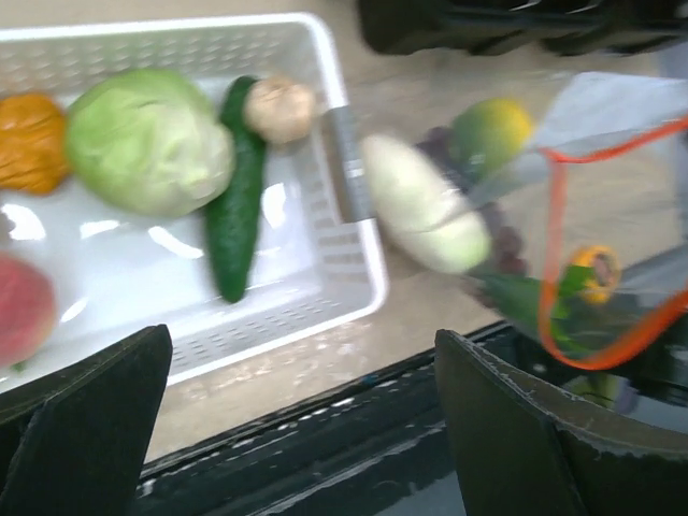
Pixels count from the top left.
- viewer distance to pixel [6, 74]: 26.4cm.
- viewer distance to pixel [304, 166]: 37.6cm.
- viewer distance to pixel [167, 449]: 34.7cm.
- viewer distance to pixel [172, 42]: 28.8cm.
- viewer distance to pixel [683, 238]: 28.1cm.
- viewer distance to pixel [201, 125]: 26.9cm.
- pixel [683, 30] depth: 46.3cm.
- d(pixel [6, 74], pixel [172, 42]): 9.8cm.
